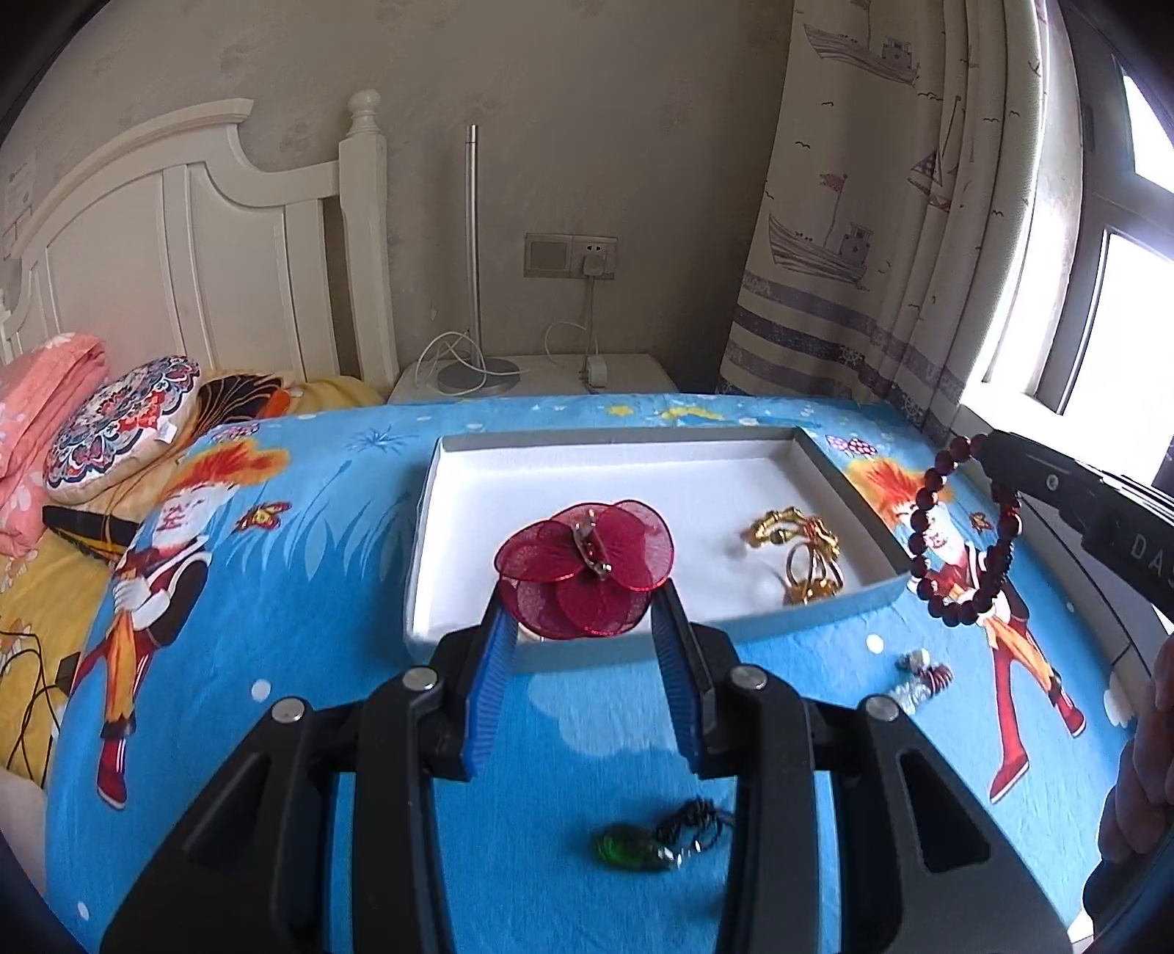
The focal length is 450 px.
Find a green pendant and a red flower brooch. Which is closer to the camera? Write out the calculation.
Green pendant: pixel (625, 846), depth: about 13.4 cm
Red flower brooch: pixel (585, 571), depth: about 10.8 cm
Compare the depths: 10.8 < 13.4
Closer to the camera: red flower brooch
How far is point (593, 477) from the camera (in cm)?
32.6
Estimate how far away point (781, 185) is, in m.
0.53
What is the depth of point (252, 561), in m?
0.23
